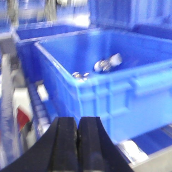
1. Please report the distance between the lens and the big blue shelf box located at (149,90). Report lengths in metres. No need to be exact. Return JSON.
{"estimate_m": 0.34}
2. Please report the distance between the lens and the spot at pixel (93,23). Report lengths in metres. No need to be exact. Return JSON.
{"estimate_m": 1.04}
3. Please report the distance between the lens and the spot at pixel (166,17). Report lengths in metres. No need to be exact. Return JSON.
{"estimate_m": 0.84}
